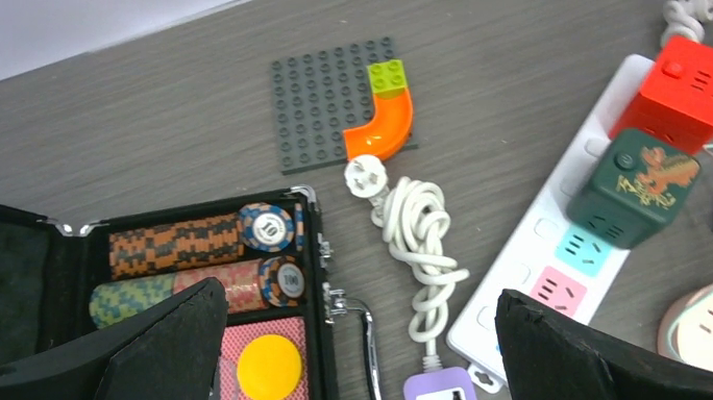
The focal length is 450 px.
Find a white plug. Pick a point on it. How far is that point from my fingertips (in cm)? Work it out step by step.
Where the fingertips would meet: at (361, 298), depth: about 14.9 cm
White plug: at (365, 178), depth: about 36.0 cm
Ahead = object depth - fingertip depth = 36.0 - 14.9 = 21.1 cm
Right of the fingertips: about -0.1 cm
Down from the fingertips: about -7.0 cm
Distance = sqrt(ahead^2 + right^2 + down^2) = sqrt(21.1^2 + (-0.1)^2 + (-7.0)^2) = 22.2 cm
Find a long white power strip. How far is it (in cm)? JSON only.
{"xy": [555, 274], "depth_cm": 33.4}
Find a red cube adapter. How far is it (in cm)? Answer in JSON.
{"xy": [682, 91], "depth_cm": 30.7}
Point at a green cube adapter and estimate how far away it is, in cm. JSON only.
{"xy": [633, 191], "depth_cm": 28.7}
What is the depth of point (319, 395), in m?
0.31
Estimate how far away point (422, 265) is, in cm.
33.6
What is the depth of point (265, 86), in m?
0.46
